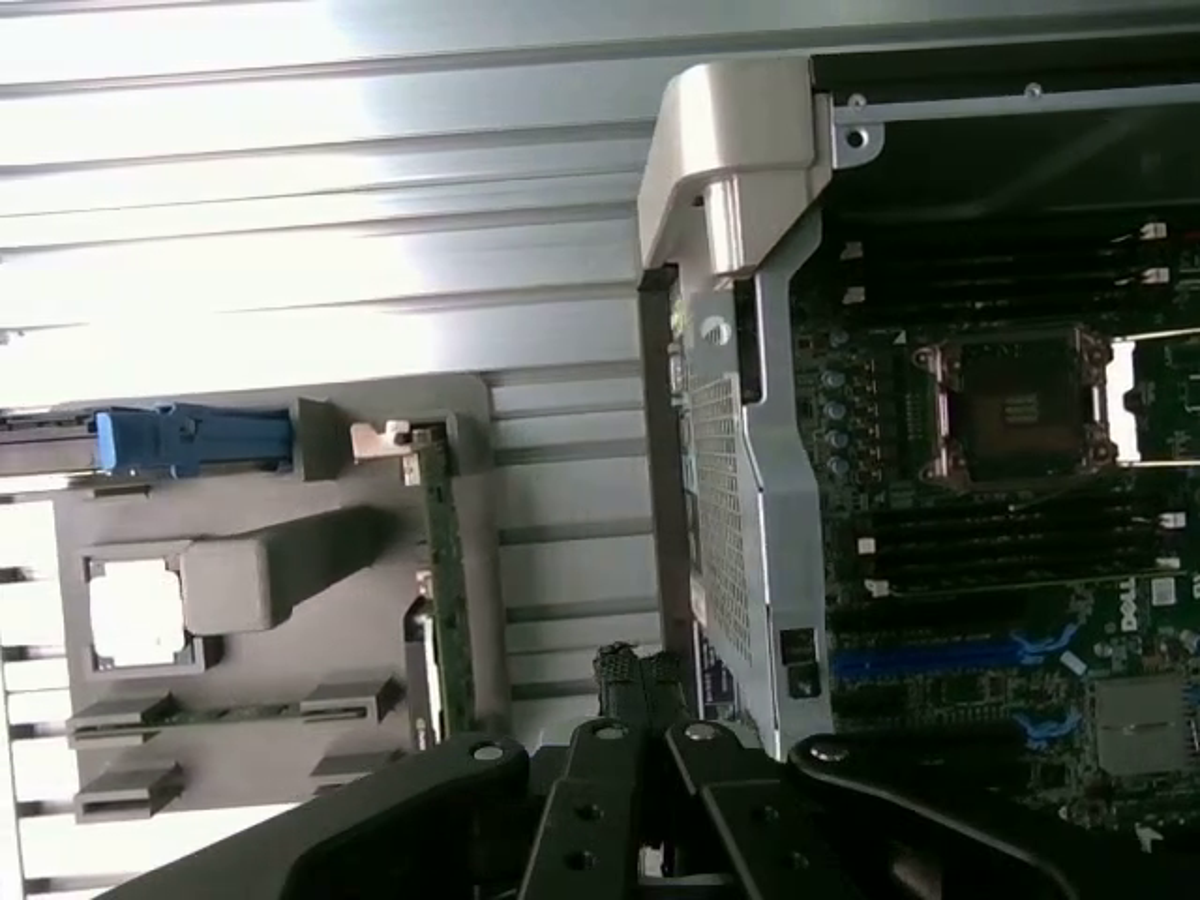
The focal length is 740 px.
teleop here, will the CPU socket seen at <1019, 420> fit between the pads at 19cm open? Yes
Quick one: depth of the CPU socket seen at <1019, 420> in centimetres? The depth is 35.5cm.
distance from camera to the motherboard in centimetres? Roughly 35.4cm.
